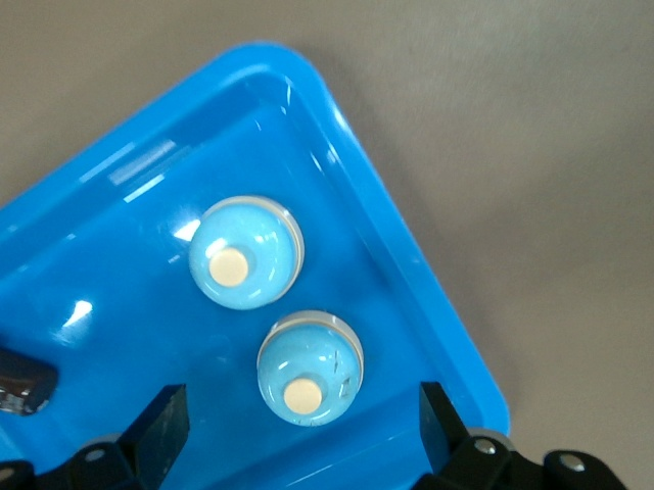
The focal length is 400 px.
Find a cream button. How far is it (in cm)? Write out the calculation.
Pixel: (228, 265)
Edge pixels: (208, 267), (248, 267)
Size in the image = 248 - 208 = 40 px
True size ≈ 2.0 cm
Distance from the camera = focal length * true size / size in the image = 400 * 2.0 / 40 = 20.0 cm
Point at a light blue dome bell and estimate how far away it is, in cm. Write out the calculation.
Pixel: (246, 254)
Edge pixels: (189, 253), (302, 253)
Size in the image = 302 - 189 = 113 px
True size ≈ 6.2 cm
Distance from the camera = focal length * true size / size in the image = 400 * 6.2 / 113 = 21.9 cm
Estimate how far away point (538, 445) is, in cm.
25.5
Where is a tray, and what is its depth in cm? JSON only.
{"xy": [103, 301], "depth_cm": 25.2}
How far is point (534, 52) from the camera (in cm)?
21.2
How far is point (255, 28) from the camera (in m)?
0.220
